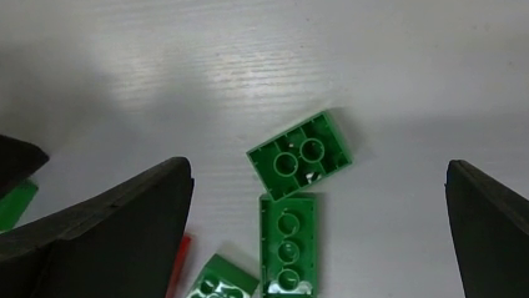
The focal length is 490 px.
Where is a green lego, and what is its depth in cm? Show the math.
Pixel: (308, 152)
Edges: (261, 178), (340, 135)
Size in pixels = √((340 − 261)² + (178 − 135)²) = 90 px
Real size ≈ 4.8 cm
Distance = focal length × real size ÷ size in pixels = 490 × 4.8 ÷ 90 = 26.1 cm
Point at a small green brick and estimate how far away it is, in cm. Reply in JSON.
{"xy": [4, 215], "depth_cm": 28.3}
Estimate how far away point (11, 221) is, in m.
0.290
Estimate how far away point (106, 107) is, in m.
0.286
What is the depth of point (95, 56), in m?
0.284
